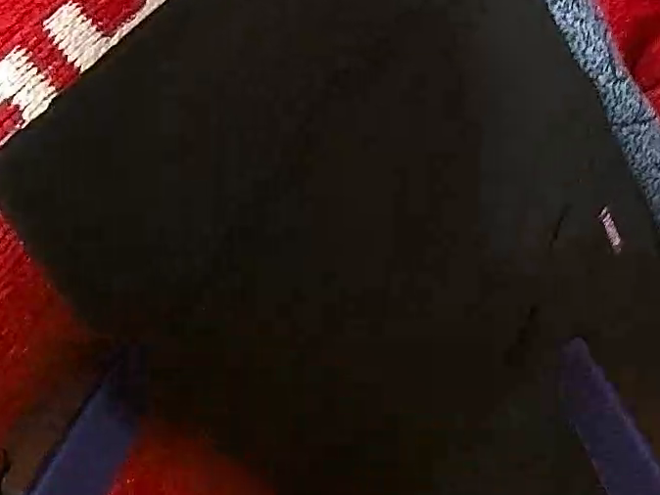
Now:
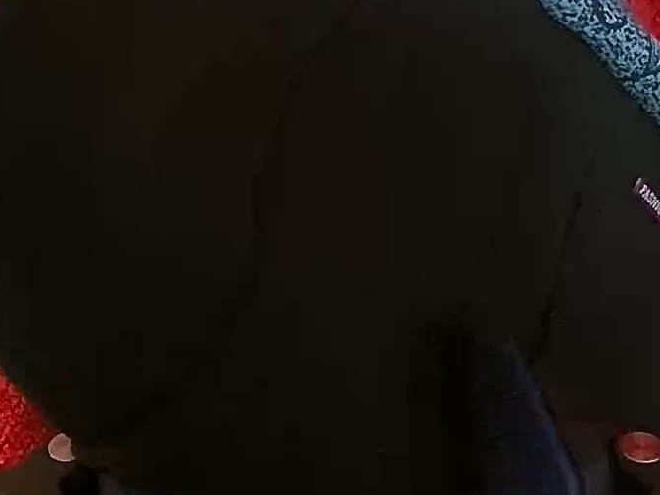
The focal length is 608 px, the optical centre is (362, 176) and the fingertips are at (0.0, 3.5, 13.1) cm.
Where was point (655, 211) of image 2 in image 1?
[610, 238]
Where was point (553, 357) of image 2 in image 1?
[533, 356]
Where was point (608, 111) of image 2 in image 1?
[596, 145]
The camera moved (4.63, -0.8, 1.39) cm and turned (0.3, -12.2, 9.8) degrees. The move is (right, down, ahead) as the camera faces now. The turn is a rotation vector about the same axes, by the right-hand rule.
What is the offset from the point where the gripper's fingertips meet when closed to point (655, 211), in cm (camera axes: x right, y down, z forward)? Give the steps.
Match in image 1: (610, 238)
Lens distortion: noticeable, but triangulation still works here
With the camera's turn undone = (610, 238) rotated by (-0.3, 12.2, -9.8) degrees = (786, 189)
Shift in x = 786 - 655 = 131 px
Pixels from centre = 786 - 362 = 424 px
Depth = (focal length * move right - pixels from centre * move ahead) / shift = (608 * 4.63 - 424 * 1.39) / 131 = (2815.04 - 589.36) / 131 = 2225.68 / 131 = 17.0 cm
Right of the camera ≈ 8.9 cm
Down from the camera ≈ 1.1 cm
From the fingertips = (right, down, depth) - fingertips = (8.9, 1.1, 17.0) - (0.0, 3.5, 13.1) = (8.9, -2.4, 3.9) cm
Is that point where the fingertips would close? no
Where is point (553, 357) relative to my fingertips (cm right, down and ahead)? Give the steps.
Match in image 1: (533, 356)
Lens distortion: noticeable, but triangulation still works here
With the camera's turn undone = (533, 356) rotated by (-0.3, 12.2, -9.8) degrees = (716, 330)
Shift in x = 716 - 553 = 163 px
Pixels from centre = 716 - 362 = 354 px
Depth = (focal length * move right - pixels from centre * move ahead) / shift = (608 * 4.63 - 354 * 1.39) / 163 = (2815.04 - 492.06) / 163 = 2322.98 / 163 = 14.3 cm
Right of the camera ≈ 4.8 cm
Down from the camera ≈ 4.6 cm
From the fingertips = (right, down, depth) - fingertips = (4.8, 4.6, 14.3) - (0.0, 3.5, 13.1) = (4.8, 1.1, 1.2) cm
Is that point where the fingertips would close? maybe
